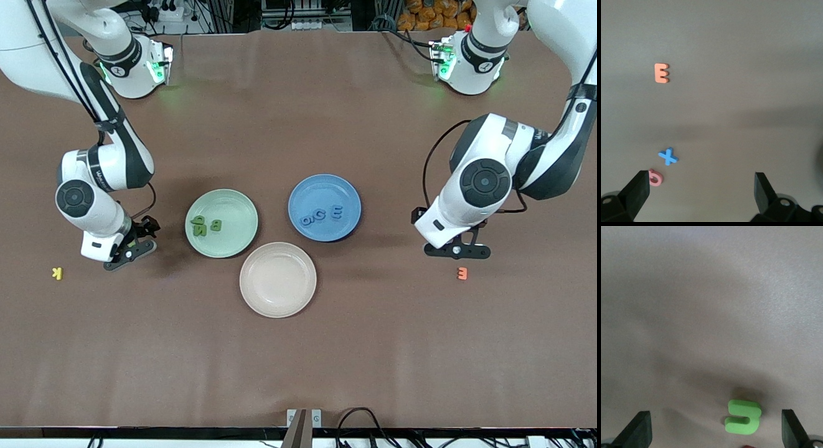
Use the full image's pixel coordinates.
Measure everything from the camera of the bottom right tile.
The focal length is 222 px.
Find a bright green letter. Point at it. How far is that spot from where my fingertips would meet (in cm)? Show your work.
Where the fingertips would meet: pixel (717, 413), depth ≈ 16.4 cm
Bright green letter: pixel (743, 413), depth ≈ 15.9 cm
Ahead = object depth - fingertip depth = 15.9 - 16.4 = -0.5 cm
Right of the fingertips ≈ 2.0 cm
Down from the fingertips ≈ -0.2 cm
Straight-line distance = √(ahead² + right² + down²) = √((-0.5)² + 2.0² + (-0.2)²) = 2.1 cm
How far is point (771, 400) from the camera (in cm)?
16.6
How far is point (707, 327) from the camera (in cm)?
15.3
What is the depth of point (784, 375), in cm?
16.2
